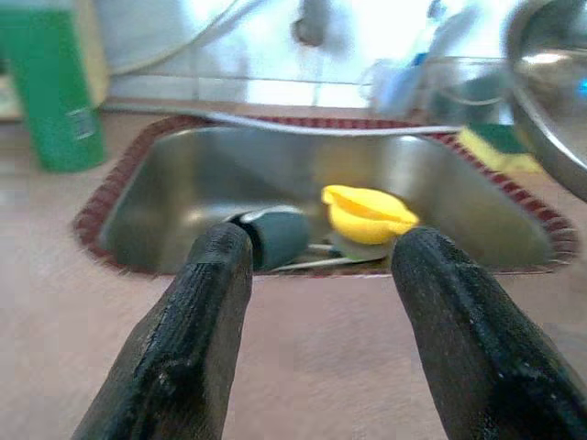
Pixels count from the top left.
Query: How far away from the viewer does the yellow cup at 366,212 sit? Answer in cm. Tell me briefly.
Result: The yellow cup at 366,212 sits 53.6 centimeters from the camera.
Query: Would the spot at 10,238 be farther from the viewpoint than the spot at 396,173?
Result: no
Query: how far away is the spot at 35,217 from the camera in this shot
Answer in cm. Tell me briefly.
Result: From the viewpoint of this photo, the spot at 35,217 is 28.7 centimeters away.
